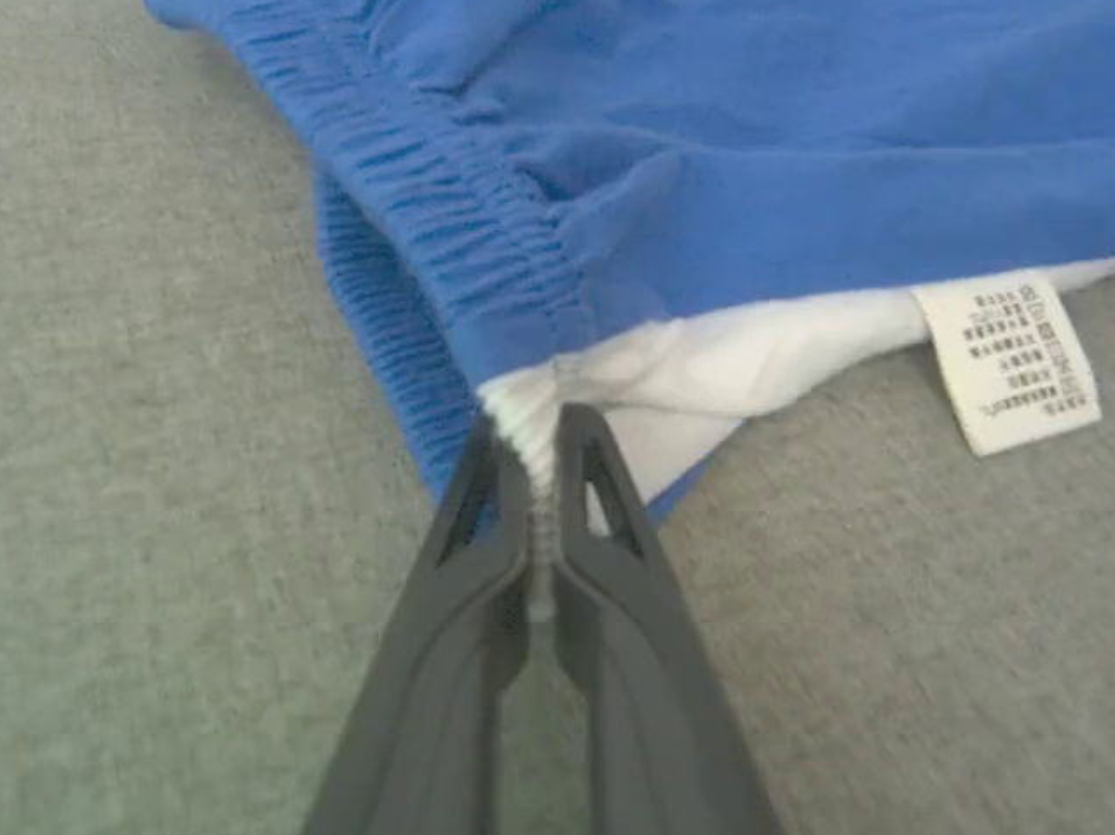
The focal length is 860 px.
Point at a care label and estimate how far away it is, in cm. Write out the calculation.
Pixel: (1012, 366)
Edges: (984, 279), (1038, 439)
Apparent size = √((1038 − 984)² + (439 − 279)²) = 169 px
Real size ≈ 2.8 cm
Depth = focal length × real size ÷ apparent size = 860 × 2.8 ÷ 169 = 14.2 cm
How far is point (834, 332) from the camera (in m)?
0.137
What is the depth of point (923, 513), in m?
0.127
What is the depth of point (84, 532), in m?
0.105
